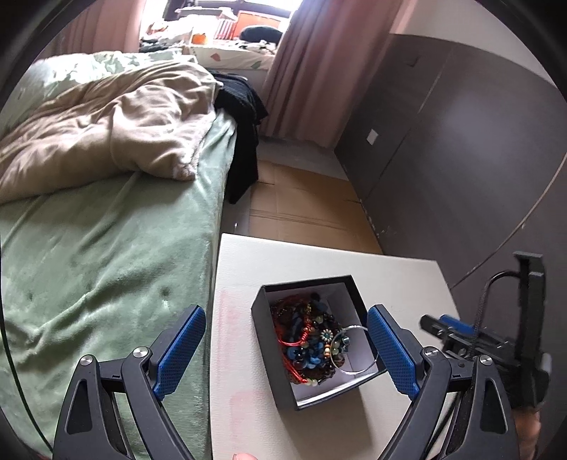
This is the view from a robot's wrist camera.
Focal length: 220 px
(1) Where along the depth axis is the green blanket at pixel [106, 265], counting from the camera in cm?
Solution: about 20.1 centimetres
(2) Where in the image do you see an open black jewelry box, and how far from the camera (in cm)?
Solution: [280, 379], 15.7 centimetres
